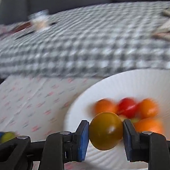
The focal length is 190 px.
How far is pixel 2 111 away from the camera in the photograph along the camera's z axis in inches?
18.34

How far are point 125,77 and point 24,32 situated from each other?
691 millimetres

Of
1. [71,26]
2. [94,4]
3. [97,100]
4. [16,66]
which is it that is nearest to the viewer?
[97,100]

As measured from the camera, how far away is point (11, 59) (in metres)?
0.623

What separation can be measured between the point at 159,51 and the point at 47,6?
34.22 inches

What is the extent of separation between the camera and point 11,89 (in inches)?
21.49

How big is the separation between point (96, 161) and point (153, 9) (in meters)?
0.623

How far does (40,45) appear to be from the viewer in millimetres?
580

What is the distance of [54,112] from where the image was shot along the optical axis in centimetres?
39.9

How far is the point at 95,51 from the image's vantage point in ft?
1.531

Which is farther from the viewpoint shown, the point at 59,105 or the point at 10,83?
the point at 10,83

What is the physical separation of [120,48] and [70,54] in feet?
0.443

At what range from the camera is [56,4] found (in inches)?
40.23

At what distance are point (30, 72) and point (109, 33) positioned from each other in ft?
0.843

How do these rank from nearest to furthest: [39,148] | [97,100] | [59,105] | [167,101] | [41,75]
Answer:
[39,148] < [167,101] < [97,100] < [59,105] < [41,75]

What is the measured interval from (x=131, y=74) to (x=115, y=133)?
0.246m

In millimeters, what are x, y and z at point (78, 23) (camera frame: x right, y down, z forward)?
(-25, -217, 673)

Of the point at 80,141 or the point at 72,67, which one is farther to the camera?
the point at 72,67

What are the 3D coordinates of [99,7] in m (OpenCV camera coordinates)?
(0.063, -0.351, 0.832)

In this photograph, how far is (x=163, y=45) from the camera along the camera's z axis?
1.294 ft

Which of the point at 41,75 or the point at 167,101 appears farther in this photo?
the point at 41,75

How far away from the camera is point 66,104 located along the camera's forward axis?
0.409 m

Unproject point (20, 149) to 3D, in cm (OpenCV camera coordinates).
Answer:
(-2.9, 2.9, 8.2)
